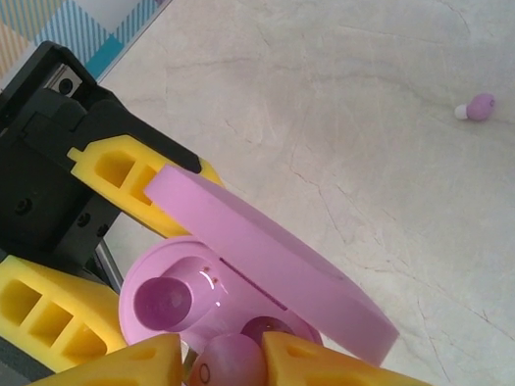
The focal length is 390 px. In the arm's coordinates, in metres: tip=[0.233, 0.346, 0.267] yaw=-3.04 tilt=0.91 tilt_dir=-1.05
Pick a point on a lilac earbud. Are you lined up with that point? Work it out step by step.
Lilac earbud: at (480, 109)
Spot straight below the gripper: (221, 353)
Gap right in the image ~ 0.109 m
Gap up in the image ~ 0.175 m
Image right, in the arm's axes = (cos(yaw), sin(yaw)) = (cos(-3.04), sin(-3.04)) = (-0.995, -0.101)
Image up, in the arm's axes = (-sin(yaw), cos(yaw)) = (0.101, -0.995)
Move = gap right * image right + gap up * image up = 0.109 * (-0.995, -0.101) + 0.175 * (0.101, -0.995) = (-0.091, -0.185) m
New position = tip + move = (0.233, 0.346) + (-0.091, -0.185) = (0.142, 0.161) m
Distance to move = sqrt((-0.091)**2 + (-0.185)**2) = 0.206 m
Lined up (within 0.02 m)? 0.206 >= 0.02, so no
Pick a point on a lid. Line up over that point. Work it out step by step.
Lid: at (283, 267)
Spot straight below the gripper: (221, 353)
Gap right in the image ~ 0.025 m
Gap up in the image ~ 0.015 m
Image right, in the arm's axes = (cos(yaw), sin(yaw)) = (cos(-3.04), sin(-3.04)) = (-0.995, -0.101)
Image up, in the arm's axes = (-sin(yaw), cos(yaw)) = (0.101, -0.995)
Move = gap right * image right + gap up * image up = 0.025 * (-0.995, -0.101) + 0.015 * (0.101, -0.995) = (-0.023, -0.017) m
New position = tip + move = (0.233, 0.346) + (-0.023, -0.017) = (0.210, 0.329) m
Distance to move = sqrt((-0.023)**2 + (-0.017)**2) = 0.029 m
Lined up to begin with (within 0.02 m)? 0.029 >= 0.02, so no
